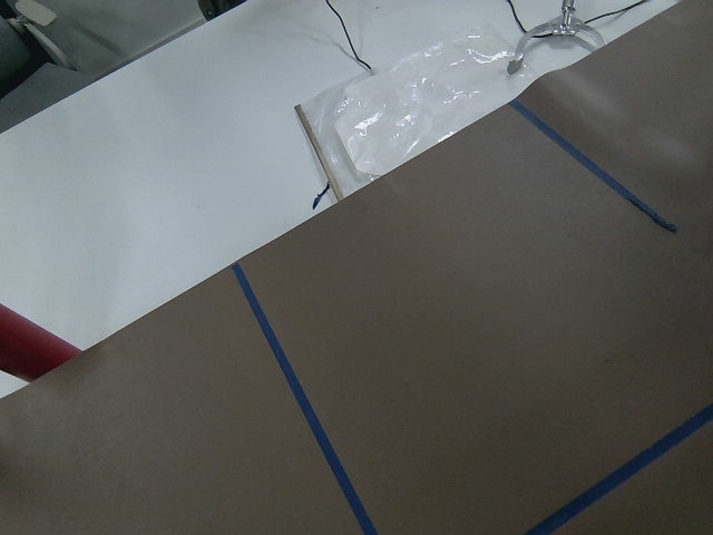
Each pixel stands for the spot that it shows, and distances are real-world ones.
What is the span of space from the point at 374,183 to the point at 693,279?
0.349 meters

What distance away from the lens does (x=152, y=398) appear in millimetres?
545

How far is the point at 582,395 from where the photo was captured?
458 millimetres

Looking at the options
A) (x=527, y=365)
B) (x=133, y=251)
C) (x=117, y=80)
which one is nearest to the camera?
(x=527, y=365)

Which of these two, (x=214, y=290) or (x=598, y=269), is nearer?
(x=598, y=269)

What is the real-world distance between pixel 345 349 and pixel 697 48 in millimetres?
569

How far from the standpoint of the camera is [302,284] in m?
0.578

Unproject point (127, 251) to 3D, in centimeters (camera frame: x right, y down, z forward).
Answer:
(-35.7, -3.0, 80.7)

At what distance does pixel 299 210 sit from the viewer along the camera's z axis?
77.5 cm

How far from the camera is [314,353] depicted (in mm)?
533

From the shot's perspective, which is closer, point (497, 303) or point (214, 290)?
point (497, 303)

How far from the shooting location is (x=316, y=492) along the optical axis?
463mm

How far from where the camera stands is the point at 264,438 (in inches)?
19.63

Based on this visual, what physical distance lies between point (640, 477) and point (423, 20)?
821 mm

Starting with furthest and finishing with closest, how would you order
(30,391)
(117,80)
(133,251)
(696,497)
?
(117,80) → (133,251) → (30,391) → (696,497)

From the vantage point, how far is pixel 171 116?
95.5 centimetres

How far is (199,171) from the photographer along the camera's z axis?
862mm

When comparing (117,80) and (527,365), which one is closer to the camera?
(527,365)

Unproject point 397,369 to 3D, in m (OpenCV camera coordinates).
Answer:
(0.039, 0.097, 0.506)

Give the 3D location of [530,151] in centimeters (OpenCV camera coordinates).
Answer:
(20.3, -14.0, 60.7)

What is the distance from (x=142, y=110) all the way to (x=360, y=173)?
0.492 m

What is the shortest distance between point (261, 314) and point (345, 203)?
168 millimetres

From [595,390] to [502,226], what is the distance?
0.635 feet
